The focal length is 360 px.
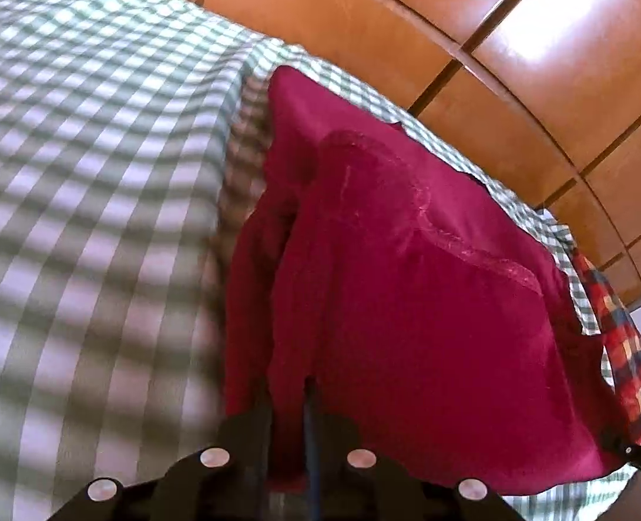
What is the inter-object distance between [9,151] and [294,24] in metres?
0.448

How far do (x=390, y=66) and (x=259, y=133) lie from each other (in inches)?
14.38

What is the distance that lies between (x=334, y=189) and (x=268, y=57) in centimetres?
28.6

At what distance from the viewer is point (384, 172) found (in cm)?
16.7

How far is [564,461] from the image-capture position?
0.479ft

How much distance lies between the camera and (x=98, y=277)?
0.430 feet

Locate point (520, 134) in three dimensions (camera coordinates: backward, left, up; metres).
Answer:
(-0.585, -0.382, 0.247)

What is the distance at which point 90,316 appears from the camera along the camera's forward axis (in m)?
0.119

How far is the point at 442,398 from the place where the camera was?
5.81 inches

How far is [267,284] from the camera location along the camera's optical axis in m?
0.146

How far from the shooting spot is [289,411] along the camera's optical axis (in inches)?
4.23

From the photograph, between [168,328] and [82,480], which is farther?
[168,328]

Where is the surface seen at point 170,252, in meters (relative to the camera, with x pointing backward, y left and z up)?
(-0.153, 0.067, 0.005)

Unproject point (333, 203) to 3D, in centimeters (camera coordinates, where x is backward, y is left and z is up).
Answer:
(-15.4, -0.6, 2.4)

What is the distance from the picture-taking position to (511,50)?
0.463 m

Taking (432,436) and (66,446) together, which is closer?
(66,446)

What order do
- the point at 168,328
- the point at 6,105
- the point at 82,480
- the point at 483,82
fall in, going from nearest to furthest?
1. the point at 82,480
2. the point at 168,328
3. the point at 6,105
4. the point at 483,82

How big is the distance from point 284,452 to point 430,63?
582 millimetres

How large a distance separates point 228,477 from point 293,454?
3.8 cm

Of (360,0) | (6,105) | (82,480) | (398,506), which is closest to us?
(398,506)

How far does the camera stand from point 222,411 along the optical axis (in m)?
0.129

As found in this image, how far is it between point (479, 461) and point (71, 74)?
0.358 meters

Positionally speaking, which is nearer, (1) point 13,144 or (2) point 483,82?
(1) point 13,144
